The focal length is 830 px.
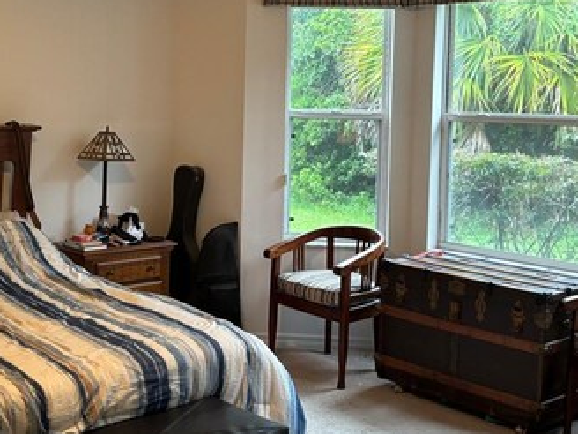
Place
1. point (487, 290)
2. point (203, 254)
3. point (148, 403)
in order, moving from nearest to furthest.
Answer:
point (148, 403), point (487, 290), point (203, 254)

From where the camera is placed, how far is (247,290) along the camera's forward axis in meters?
4.92

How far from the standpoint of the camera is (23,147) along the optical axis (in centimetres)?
431

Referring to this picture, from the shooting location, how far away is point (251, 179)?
4840mm

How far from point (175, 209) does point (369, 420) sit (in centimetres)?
176

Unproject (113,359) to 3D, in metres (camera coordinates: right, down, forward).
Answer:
(-0.59, 0.47, 2.79)

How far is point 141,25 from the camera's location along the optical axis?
4.91 metres

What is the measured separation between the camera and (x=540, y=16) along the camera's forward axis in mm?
4410

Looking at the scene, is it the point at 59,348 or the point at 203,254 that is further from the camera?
the point at 203,254

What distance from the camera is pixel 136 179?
16.5 feet

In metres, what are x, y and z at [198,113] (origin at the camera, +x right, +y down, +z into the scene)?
(-0.55, -0.63, 5.03)

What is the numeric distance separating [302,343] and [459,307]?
1225 mm

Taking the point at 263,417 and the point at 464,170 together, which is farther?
the point at 464,170

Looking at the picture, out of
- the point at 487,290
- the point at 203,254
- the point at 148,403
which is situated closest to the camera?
the point at 148,403

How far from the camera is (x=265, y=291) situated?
4.93 metres

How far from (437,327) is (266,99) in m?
1.62

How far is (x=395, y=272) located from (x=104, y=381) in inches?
78.7

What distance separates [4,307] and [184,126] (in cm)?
208

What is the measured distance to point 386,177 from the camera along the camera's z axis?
4.95 meters

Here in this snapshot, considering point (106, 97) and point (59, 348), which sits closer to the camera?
point (59, 348)

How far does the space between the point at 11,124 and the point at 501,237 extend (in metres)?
2.71

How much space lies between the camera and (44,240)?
403 cm

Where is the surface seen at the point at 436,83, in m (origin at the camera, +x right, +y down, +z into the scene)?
(0.83, -0.76, 4.77)
